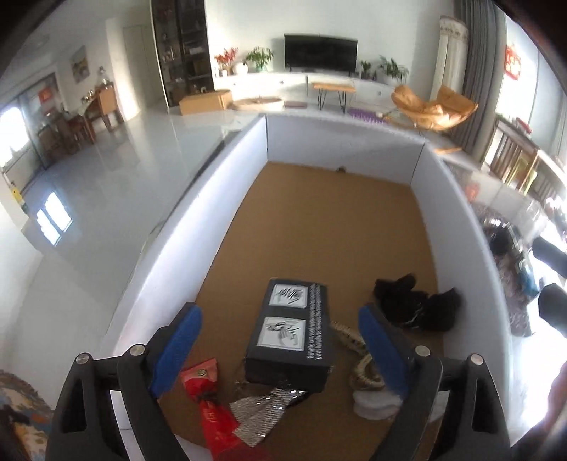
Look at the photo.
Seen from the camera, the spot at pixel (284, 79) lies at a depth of 214 cm.
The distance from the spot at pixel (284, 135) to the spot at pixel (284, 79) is 258 cm.
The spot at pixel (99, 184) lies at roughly 161 cm from the camera.
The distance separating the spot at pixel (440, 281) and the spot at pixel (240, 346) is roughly 24 cm.
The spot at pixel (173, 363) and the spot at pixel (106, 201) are 200 cm apart.
